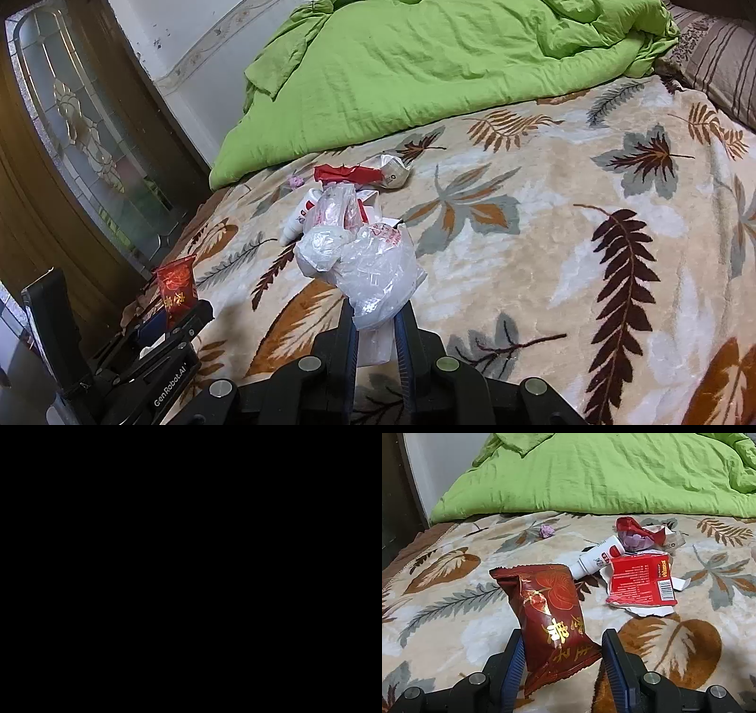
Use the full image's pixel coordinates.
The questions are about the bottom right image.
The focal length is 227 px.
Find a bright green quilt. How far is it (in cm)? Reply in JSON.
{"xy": [622, 456], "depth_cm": 55.8}
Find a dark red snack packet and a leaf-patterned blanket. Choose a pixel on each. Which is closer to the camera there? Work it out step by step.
Dark red snack packet: at (550, 619), depth ≈ 10.5 cm
Leaf-patterned blanket: at (677, 663), depth ≈ 18.5 cm
Comparison: 10.5 < 18.5
Closer to the camera: dark red snack packet
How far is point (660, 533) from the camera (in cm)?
29.8
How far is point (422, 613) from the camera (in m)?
0.294
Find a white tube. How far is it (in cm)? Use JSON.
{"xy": [598, 558], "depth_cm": 29.6}
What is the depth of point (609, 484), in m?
0.522
